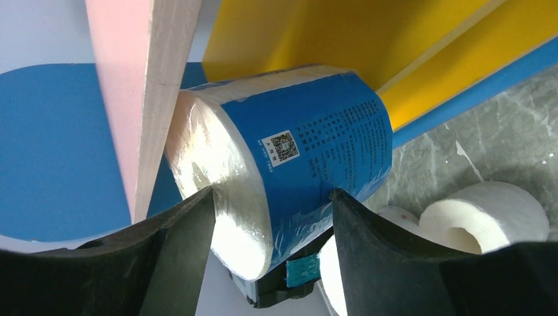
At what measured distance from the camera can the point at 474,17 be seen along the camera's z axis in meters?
0.13

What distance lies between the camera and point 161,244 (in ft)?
0.27

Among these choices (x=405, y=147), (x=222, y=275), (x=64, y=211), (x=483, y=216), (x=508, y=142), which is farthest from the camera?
(x=222, y=275)

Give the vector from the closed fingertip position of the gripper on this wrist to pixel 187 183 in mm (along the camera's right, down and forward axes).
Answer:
(-49, -3, 14)

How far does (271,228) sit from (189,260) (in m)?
0.04

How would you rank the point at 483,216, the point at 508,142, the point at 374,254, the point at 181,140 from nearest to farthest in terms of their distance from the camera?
the point at 374,254
the point at 181,140
the point at 483,216
the point at 508,142

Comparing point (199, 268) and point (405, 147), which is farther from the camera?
point (405, 147)

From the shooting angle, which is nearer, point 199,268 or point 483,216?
point 199,268

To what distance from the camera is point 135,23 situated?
87 mm

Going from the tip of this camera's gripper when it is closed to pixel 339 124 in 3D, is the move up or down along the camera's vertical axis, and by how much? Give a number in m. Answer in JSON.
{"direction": "up", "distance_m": 0.035}

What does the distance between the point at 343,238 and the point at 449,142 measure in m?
0.37

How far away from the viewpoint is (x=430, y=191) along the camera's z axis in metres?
0.45

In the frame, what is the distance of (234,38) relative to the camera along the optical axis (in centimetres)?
31.3

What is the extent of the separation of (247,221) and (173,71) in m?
0.07

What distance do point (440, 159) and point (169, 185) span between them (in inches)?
14.98

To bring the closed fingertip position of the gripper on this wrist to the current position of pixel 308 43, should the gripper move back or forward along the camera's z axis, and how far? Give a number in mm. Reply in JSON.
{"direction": "forward", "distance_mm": 67}

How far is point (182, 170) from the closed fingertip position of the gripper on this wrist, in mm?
54

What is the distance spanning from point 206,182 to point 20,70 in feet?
0.99

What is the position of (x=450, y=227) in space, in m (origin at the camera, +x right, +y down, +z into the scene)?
(0.193, 0.082, 0.329)

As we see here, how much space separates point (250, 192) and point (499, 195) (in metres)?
0.34

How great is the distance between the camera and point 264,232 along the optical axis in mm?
123

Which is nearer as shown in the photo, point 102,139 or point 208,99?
point 208,99

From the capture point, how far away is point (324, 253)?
1.183 feet

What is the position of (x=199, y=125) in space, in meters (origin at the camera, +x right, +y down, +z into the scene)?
(-0.039, -0.014, 0.130)

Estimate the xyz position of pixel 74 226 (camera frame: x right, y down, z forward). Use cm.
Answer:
(-19.9, 6.6, 26.8)

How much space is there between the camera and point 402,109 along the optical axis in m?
0.31

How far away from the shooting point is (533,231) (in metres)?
0.31
